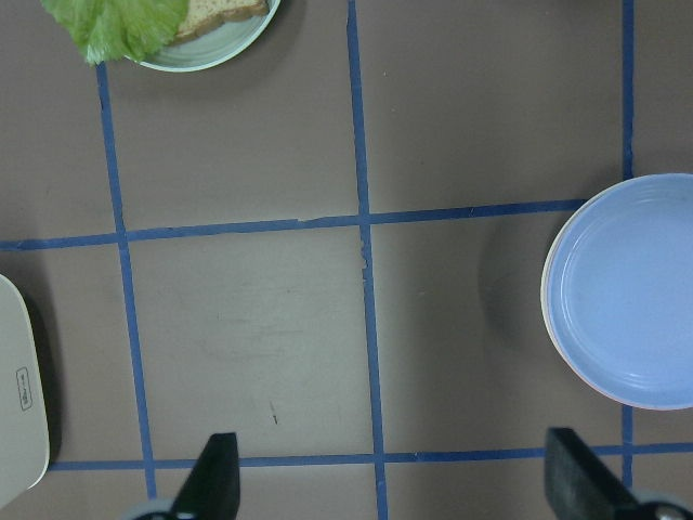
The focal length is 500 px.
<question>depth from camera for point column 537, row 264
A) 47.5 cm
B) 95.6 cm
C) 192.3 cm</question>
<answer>A)</answer>
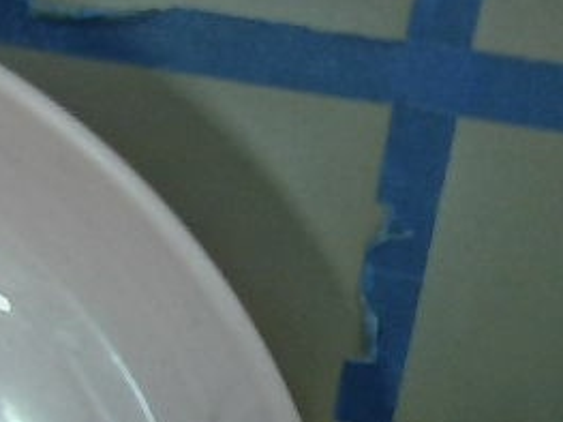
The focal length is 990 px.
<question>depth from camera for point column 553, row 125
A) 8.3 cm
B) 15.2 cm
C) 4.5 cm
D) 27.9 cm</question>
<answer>B)</answer>
